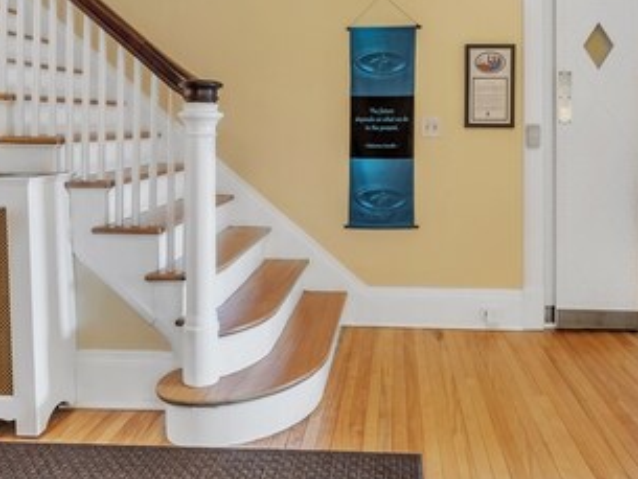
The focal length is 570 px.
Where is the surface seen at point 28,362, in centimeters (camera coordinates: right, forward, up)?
(-116, 243, -47)

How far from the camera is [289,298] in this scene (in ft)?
10.4

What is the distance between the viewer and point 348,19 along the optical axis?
11.3ft

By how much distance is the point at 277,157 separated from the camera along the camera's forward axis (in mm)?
3634

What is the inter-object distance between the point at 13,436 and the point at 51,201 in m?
0.95

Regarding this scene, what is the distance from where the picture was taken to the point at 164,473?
220 cm

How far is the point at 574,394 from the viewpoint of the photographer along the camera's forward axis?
2.76 metres

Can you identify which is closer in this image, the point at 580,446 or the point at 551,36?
the point at 580,446

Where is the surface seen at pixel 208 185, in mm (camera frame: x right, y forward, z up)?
(-438, 2285, 228)

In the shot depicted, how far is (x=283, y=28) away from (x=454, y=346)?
2.19 m

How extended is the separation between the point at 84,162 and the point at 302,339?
1.33m

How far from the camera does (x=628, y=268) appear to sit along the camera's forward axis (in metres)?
3.53

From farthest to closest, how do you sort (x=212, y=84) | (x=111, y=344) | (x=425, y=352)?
1. (x=425, y=352)
2. (x=111, y=344)
3. (x=212, y=84)

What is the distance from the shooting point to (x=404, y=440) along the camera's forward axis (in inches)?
93.7

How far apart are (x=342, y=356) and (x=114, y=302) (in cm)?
125

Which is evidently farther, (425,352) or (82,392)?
(425,352)

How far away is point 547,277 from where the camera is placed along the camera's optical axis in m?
3.60

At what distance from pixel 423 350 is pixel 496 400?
25.9 inches

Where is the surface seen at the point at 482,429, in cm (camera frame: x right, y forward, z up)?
(68, 246, -76)

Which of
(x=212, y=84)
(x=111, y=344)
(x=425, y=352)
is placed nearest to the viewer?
(x=212, y=84)

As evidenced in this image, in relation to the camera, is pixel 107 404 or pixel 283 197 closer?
pixel 107 404

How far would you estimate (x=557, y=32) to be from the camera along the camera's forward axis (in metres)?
3.36

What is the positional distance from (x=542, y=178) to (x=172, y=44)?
8.21ft
